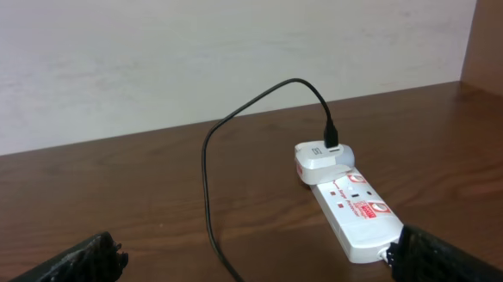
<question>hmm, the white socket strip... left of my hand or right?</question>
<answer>Right.</answer>
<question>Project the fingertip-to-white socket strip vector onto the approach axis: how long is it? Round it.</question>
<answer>15 cm.</answer>
